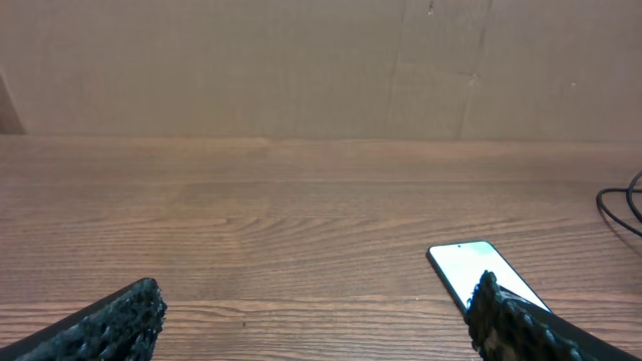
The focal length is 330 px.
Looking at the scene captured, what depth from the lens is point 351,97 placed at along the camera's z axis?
0.60m

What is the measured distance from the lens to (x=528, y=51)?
0.57 m

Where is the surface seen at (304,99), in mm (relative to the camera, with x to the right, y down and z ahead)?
(-32, -149, 596)

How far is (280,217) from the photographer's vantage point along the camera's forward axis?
1.340 ft

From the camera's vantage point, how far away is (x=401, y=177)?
50.2cm

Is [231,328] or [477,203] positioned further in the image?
[477,203]

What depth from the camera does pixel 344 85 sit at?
1.921ft

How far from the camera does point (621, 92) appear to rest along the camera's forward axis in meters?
0.61

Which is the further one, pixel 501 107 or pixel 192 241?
pixel 501 107

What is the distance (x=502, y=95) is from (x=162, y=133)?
64.5 centimetres

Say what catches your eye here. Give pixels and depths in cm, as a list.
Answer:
- phone [471,265]: 33.4 cm

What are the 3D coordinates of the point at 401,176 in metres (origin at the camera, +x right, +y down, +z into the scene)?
(0.124, -0.007, 0.505)

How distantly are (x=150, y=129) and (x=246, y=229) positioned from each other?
1.176 feet

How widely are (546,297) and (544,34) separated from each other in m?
0.47

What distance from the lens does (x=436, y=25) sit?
54.4cm

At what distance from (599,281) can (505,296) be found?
0.35 meters

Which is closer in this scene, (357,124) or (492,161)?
(492,161)

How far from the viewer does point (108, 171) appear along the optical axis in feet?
1.62
